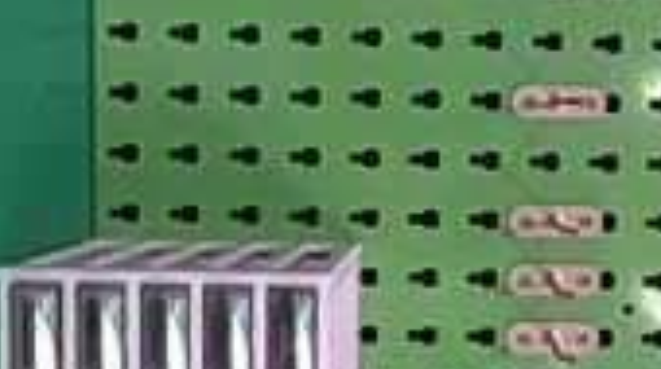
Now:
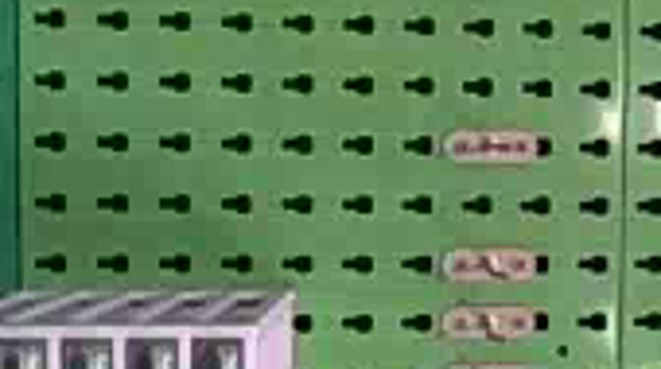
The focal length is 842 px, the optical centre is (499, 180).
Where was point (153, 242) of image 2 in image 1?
[223, 194]
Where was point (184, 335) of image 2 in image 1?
[259, 283]
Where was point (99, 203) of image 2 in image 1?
[170, 154]
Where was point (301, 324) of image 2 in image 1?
[367, 277]
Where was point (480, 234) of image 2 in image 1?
[547, 191]
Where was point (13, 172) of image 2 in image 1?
[88, 123]
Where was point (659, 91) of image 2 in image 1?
out of view
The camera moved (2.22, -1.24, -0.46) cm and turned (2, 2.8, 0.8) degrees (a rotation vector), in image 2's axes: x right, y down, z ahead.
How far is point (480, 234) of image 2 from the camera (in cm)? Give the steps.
Same point in image 1: (547, 191)
Lens distortion: small
With the camera's turn undone = (547, 191) rotated by (-2, -2.8, -0.8) degrees = (506, 220)
Disparity in x = 506 - 480 = 26 px
Pixels from centre = 506 - 499 = 7 px
Depth = (focal length × move right - pixels from centre × move ahead) / disparity = (842 × 2.22 - 7 × (-0.46)) / 26 = (1869.24 - (-3.22)) / 26 = 1872.46 / 26 = 72.0 cm
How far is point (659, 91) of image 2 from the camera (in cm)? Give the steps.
Same point in image 1: out of view, so can't triangulate
Depth by eye ≈ 74.1 cm
